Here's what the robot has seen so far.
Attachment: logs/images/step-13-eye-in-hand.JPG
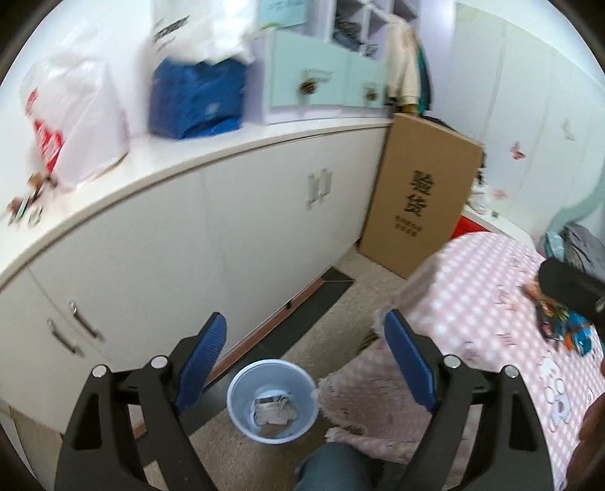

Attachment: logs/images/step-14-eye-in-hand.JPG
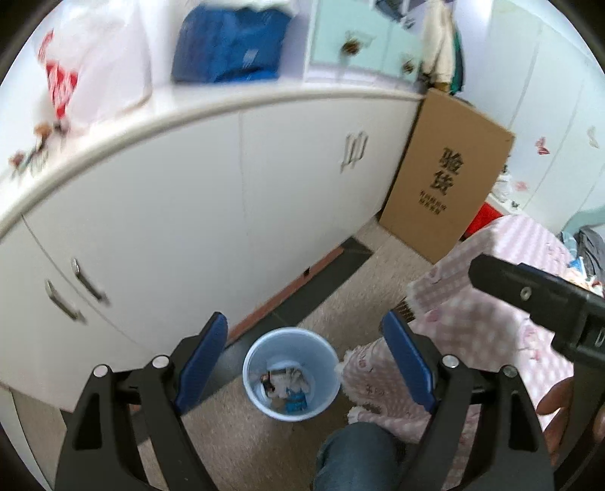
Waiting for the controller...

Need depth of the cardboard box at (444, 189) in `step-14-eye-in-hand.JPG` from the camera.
Looks like 92.7 centimeters.
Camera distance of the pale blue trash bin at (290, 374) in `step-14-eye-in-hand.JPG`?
About 72.9 centimeters from the camera.
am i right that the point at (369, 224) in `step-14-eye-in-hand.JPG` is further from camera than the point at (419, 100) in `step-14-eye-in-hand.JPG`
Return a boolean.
True
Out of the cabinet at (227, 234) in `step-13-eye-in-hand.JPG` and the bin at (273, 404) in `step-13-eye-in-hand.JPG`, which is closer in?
the cabinet
